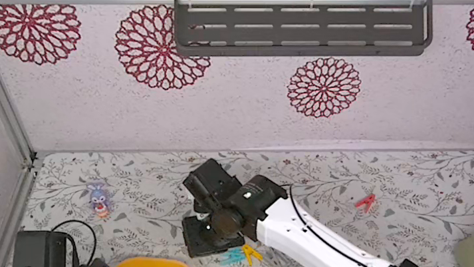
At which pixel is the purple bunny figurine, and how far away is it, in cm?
(98, 201), 109.9 cm
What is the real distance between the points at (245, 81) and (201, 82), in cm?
10.2
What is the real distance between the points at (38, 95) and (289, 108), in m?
0.592
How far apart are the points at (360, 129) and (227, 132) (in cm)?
33.7
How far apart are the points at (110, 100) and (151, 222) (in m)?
0.306
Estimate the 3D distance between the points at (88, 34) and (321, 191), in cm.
62.2
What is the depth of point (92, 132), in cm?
123.5
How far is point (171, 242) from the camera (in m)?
1.069
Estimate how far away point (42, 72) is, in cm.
110.4
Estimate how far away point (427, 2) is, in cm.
93.4
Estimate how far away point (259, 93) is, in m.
1.158
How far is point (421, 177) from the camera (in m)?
1.201
